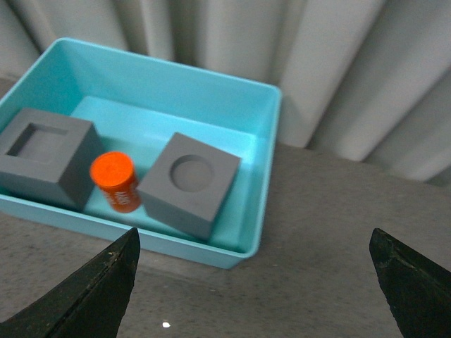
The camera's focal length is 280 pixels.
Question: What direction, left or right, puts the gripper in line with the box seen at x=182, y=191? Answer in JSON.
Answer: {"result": "left"}

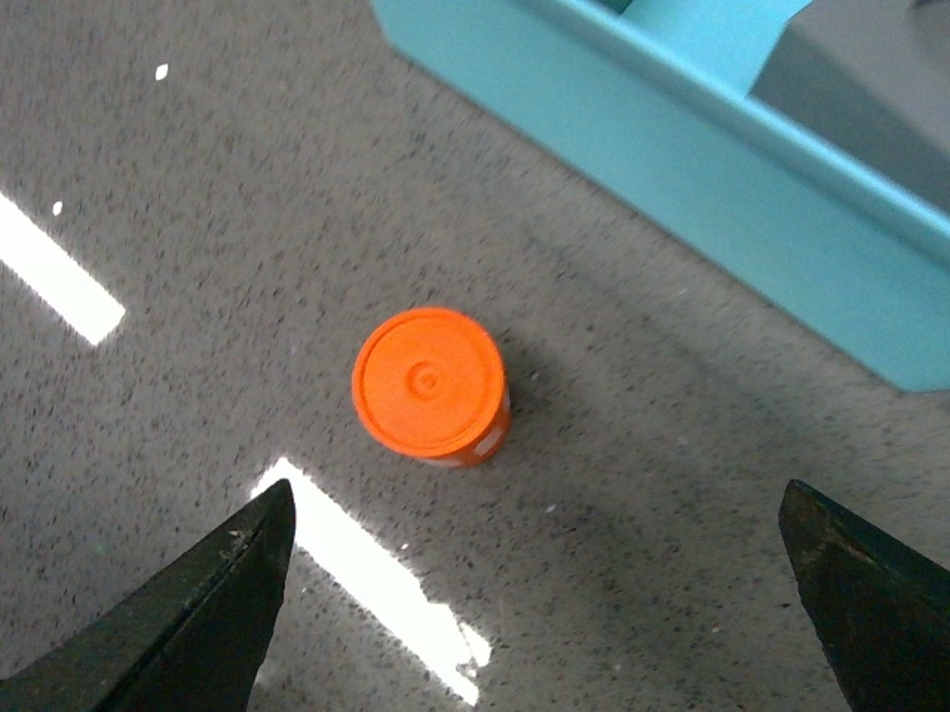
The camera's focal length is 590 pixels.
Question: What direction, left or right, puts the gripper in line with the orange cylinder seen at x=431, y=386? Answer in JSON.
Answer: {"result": "left"}

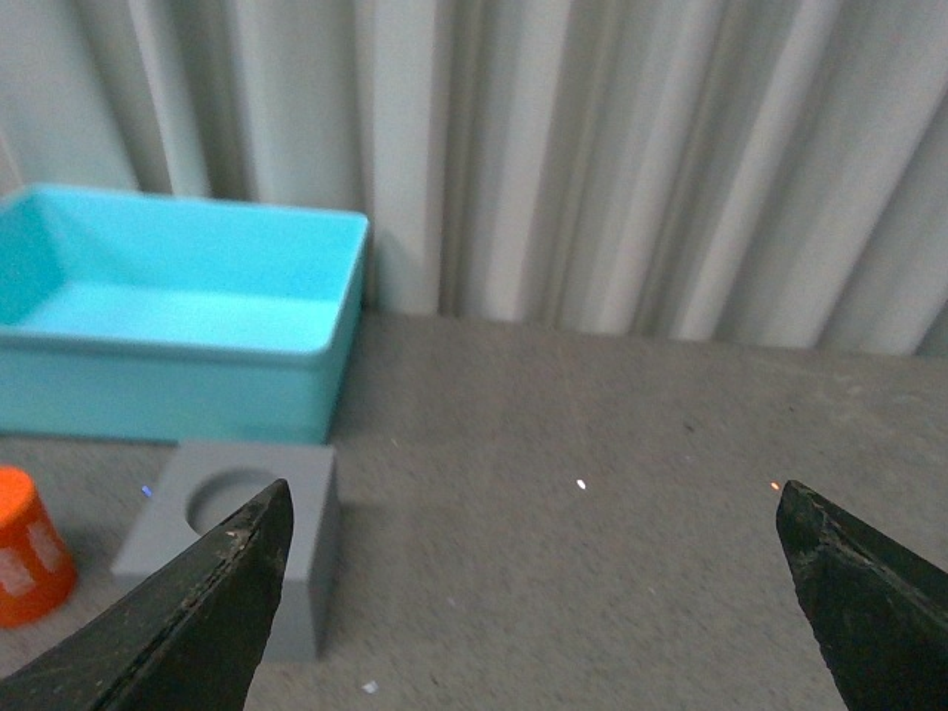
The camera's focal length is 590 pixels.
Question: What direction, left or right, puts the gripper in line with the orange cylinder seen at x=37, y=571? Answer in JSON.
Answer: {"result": "left"}

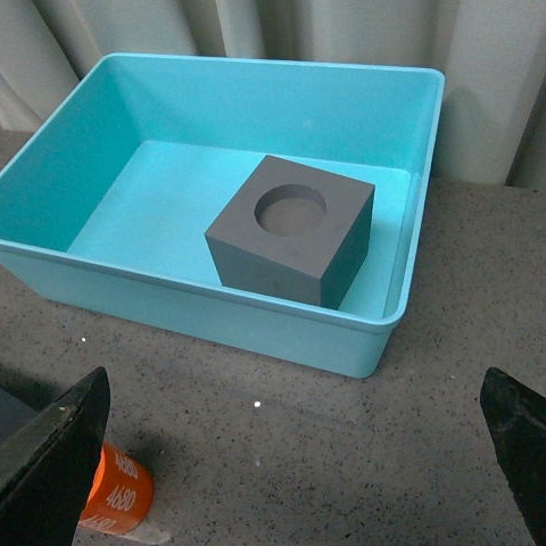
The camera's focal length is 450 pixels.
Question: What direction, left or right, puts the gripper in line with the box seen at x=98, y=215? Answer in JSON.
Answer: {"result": "left"}

